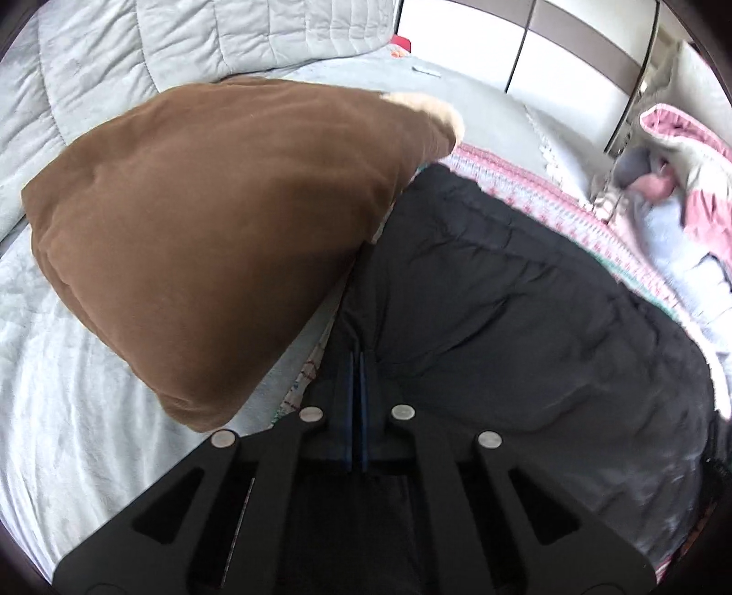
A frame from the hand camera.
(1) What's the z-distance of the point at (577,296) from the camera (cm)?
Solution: Around 17.7cm.
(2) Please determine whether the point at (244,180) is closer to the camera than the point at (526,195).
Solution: Yes.
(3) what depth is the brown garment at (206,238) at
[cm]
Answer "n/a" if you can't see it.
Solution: Around 12.6cm.
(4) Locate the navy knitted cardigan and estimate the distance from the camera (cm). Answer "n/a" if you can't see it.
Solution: n/a
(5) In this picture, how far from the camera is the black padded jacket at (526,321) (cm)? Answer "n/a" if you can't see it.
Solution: Around 16.6cm.
